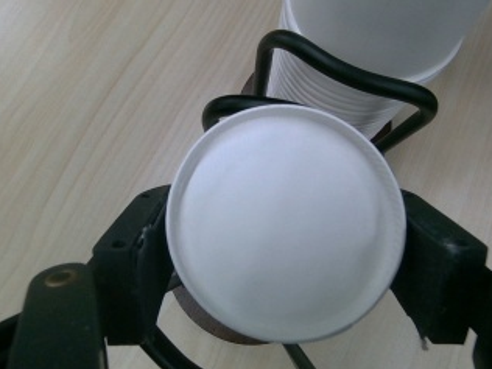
If the topmost cup at pixel (396, 38) were mistakenly moved to exactly where the paper cup at pixel (285, 221) is, would it shift to the left or right?
Answer: Left.
Is the topmost cup at pixel (396, 38) more or less of a hazard to an arm working on the left side of the view than to one on the right?
Answer: Less.
If a loop walks image rows from top to bottom, which of the topmost cup at pixel (396, 38) or the paper cup at pixel (285, 221) does it hit first?
Answer: The topmost cup.
